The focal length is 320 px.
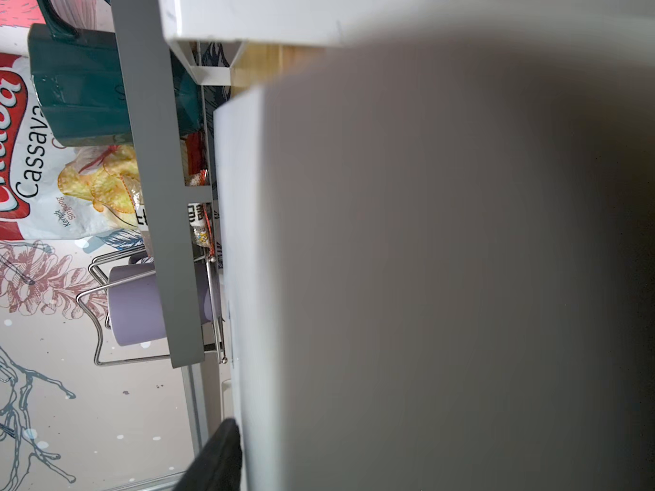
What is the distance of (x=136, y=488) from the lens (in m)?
0.58

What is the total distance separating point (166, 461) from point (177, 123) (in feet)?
1.99

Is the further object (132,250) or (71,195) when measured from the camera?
(132,250)

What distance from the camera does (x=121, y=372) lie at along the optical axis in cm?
50.6

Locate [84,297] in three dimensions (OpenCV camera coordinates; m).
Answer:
(-0.359, 0.073, 0.455)

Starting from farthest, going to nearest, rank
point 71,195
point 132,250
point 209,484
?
1. point 132,250
2. point 71,195
3. point 209,484

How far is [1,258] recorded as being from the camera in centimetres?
40.4

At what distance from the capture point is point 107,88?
240 millimetres

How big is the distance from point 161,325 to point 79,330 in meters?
0.25

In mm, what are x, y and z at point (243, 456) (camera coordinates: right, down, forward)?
(-24, 56, 89)

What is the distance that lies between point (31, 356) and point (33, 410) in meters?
0.10

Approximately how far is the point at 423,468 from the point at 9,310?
1.917ft

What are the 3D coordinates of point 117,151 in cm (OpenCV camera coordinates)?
(-20.7, -8.5, 30.6)

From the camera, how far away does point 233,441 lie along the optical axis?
3.22 inches

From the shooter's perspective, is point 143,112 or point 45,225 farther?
point 45,225

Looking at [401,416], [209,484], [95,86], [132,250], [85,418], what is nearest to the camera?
[209,484]

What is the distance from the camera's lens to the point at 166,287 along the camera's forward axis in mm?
304

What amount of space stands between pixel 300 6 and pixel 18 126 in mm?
366

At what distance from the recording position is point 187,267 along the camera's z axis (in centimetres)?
30.7

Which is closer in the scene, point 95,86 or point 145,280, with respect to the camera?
point 95,86

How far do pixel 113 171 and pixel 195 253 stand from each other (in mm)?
103

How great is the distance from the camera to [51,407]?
48.9cm

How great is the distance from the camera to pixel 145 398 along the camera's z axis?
533mm
